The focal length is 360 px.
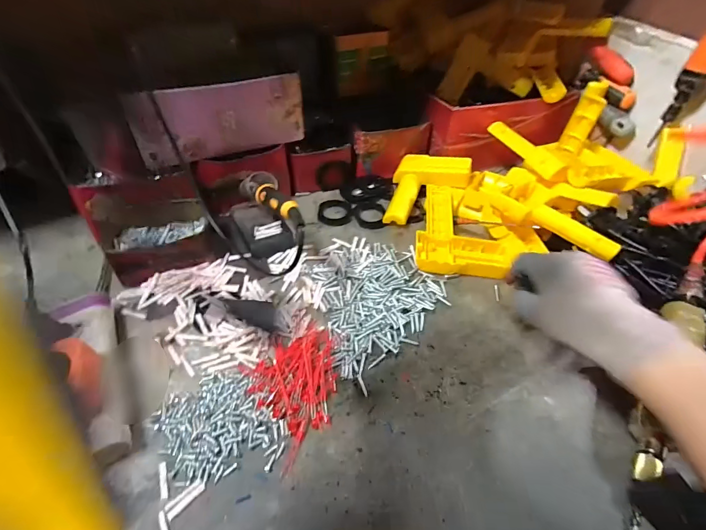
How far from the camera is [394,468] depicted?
293 millimetres

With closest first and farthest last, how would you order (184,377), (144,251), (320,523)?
(320,523)
(184,377)
(144,251)

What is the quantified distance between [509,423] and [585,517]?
3.08 inches

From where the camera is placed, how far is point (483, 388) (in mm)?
343

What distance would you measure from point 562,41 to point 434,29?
215 millimetres

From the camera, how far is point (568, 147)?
557 millimetres

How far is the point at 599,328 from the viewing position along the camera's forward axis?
0.840 feet

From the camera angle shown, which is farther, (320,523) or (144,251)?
(144,251)

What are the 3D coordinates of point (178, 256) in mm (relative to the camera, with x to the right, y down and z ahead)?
(-208, -10, 424)

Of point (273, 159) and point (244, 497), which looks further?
point (273, 159)

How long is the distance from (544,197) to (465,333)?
243 mm

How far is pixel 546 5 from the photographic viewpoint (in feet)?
1.907

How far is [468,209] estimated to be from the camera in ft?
1.709

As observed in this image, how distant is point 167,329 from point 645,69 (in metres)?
0.748

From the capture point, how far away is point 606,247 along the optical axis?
15.46 inches

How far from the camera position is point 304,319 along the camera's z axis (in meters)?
0.392

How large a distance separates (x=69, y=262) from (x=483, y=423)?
519 mm

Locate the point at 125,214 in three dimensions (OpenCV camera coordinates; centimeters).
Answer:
(-27.6, -6.1, 43.3)

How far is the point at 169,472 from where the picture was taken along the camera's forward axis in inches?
11.12

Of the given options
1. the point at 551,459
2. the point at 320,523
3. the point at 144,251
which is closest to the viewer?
the point at 320,523

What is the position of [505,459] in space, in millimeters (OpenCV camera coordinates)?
(128, 163, 298)

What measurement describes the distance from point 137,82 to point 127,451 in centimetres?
47.7

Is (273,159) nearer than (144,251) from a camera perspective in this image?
No
